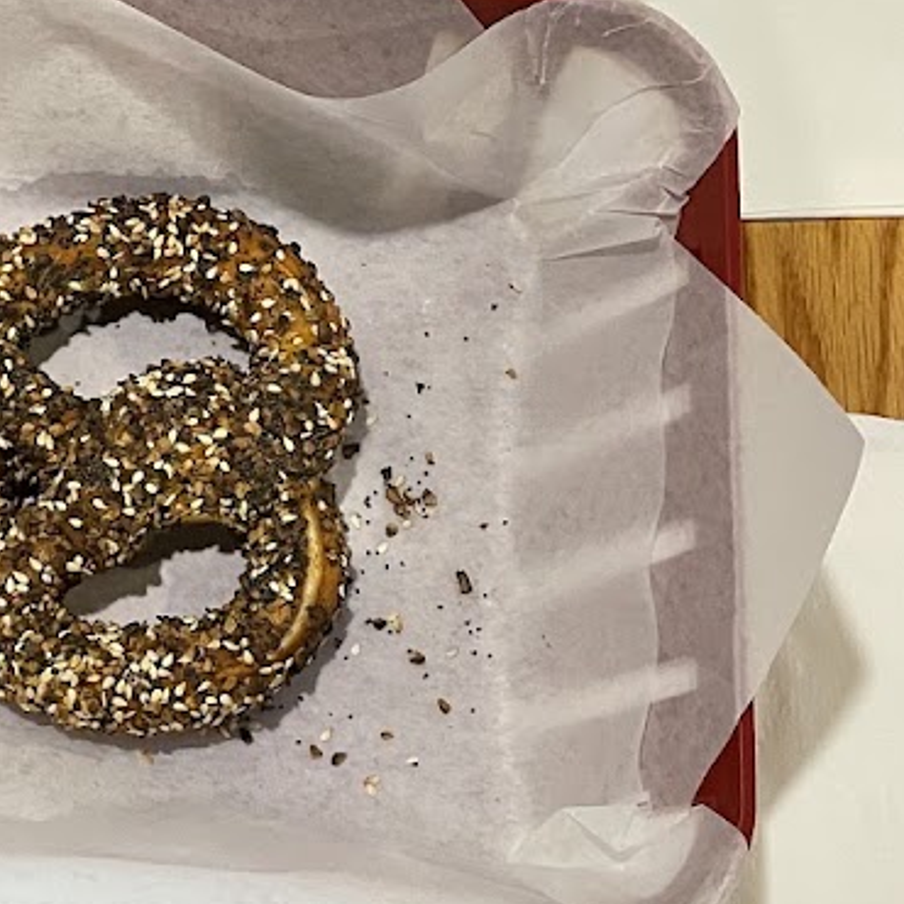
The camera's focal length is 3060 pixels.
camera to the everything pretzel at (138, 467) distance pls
72 cm
